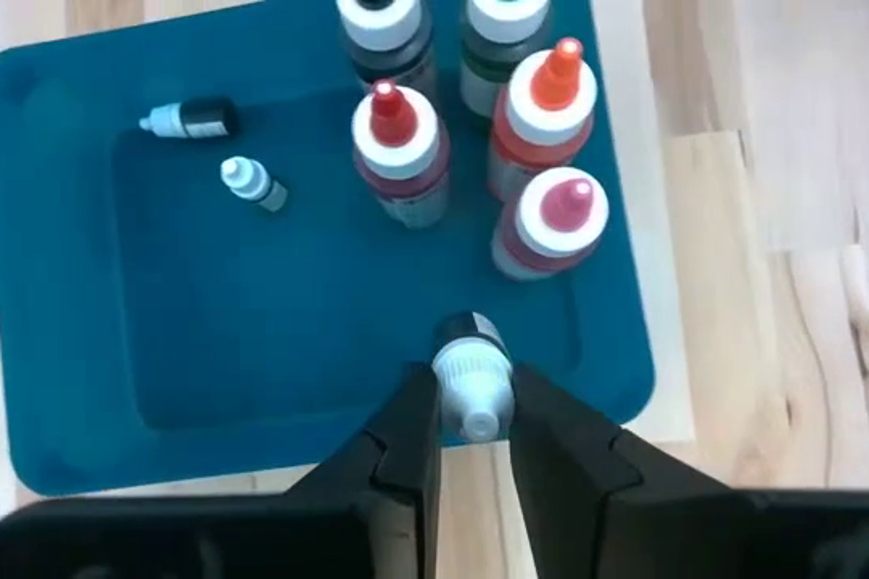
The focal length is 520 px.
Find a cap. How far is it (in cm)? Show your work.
Pixel: (393, 114)
Edges: (393, 82), (393, 145)
Span in the image = 145 - 82 = 63 px
Actual span ~ 2.0 cm
Distance = focal length * actual span / span in the image = 520 * 2.0 / 63 = 16.5 cm
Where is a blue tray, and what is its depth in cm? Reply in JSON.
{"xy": [214, 322], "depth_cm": 27.3}
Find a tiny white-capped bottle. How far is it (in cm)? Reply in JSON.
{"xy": [250, 182], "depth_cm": 23.0}
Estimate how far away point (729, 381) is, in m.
0.251
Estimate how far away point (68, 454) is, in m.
0.227
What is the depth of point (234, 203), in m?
0.275
